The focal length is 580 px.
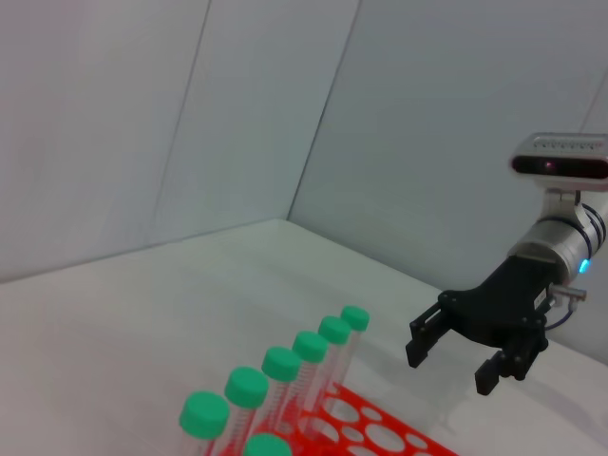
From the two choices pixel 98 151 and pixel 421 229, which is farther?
pixel 421 229

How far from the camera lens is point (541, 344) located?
477 millimetres

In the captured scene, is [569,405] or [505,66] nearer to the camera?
[569,405]

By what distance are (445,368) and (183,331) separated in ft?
0.996

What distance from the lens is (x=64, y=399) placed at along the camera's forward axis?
0.406 meters

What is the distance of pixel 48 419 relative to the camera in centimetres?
38.4

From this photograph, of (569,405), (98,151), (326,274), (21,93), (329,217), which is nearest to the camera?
(21,93)

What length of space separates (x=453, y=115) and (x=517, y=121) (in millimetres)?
93

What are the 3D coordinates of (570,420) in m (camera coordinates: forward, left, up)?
(0.645, -0.301, -0.210)

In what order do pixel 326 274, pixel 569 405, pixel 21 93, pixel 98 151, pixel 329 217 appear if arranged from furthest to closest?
pixel 329 217 > pixel 326 274 > pixel 569 405 > pixel 98 151 > pixel 21 93

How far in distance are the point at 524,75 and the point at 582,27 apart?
97mm

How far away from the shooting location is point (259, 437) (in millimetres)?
252

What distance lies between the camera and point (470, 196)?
0.915 m

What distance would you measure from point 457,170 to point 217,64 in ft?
1.427

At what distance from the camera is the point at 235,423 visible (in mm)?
290

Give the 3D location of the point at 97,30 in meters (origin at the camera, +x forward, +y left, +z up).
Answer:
(0.506, 0.173, 0.173)

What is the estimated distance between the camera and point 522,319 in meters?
0.481

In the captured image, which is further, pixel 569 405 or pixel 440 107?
pixel 440 107

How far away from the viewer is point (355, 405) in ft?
1.446

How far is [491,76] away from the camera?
0.879m

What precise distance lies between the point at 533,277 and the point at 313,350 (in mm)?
274

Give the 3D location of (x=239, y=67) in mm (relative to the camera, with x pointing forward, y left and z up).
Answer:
(716, 71, 201)

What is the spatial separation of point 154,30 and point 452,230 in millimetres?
569
